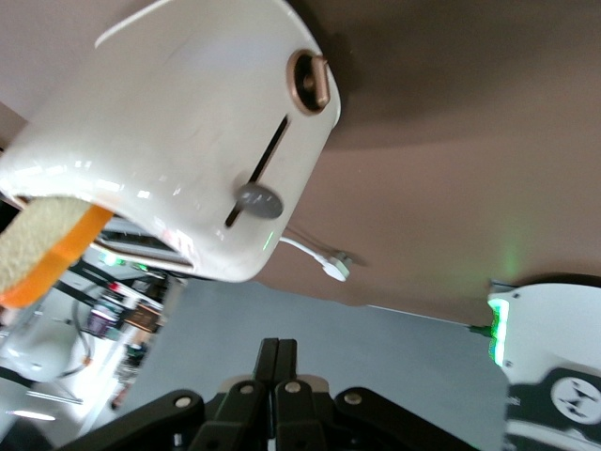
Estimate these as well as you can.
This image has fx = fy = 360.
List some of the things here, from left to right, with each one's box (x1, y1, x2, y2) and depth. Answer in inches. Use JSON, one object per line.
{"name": "bread slice", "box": [0, 197, 113, 308], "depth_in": 8.3}
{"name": "white toaster", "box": [0, 0, 340, 282], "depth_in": 6.9}
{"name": "white power plug", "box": [280, 237, 352, 282], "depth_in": 20.9}

